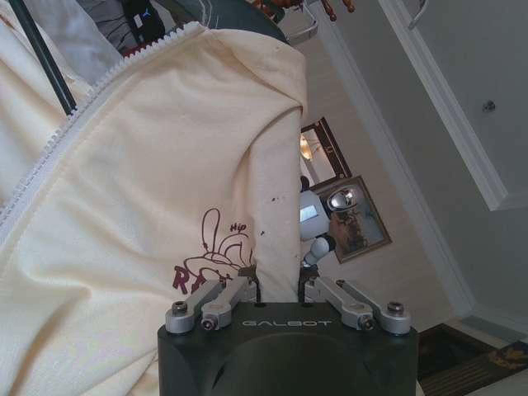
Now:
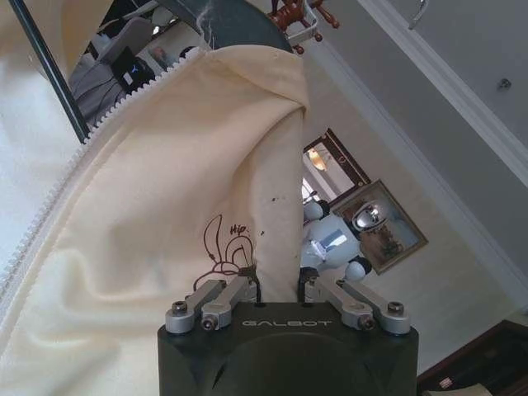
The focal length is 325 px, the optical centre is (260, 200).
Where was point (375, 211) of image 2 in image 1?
[350, 195]
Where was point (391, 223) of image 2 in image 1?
[362, 218]
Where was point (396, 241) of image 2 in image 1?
[363, 235]
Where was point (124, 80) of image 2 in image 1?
[134, 22]
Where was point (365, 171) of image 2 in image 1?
[348, 164]
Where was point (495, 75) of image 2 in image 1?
[483, 96]
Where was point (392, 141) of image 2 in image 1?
[379, 142]
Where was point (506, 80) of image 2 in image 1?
[492, 103]
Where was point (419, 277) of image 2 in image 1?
[376, 272]
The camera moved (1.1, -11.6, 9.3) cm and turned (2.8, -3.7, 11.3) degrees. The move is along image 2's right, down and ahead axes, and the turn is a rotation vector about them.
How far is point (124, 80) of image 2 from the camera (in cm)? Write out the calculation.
Same point in image 1: (134, 22)
Lens distortion: small
Without the rotation = (134, 22) rotated by (-2.8, 3.7, -11.3) degrees = (131, 71)
Shift in y = 71 − 80 = -9 px, too small to triangulate
Depth by eye ≈ 263.3 cm
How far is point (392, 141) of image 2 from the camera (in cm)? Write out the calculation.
Same point in image 1: (379, 142)
Lens distortion: small
Without the rotation = (379, 142) rotated by (-2.8, 3.7, -11.3) degrees = (390, 132)
Shift in y = 132 − 141 = -9 px, too small to triangulate
Depth by eye ≈ 352.5 cm
